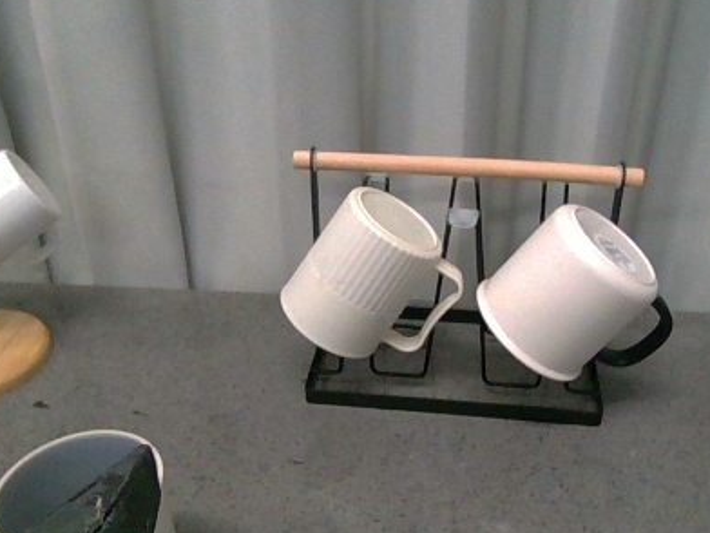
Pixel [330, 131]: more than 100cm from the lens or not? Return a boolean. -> false
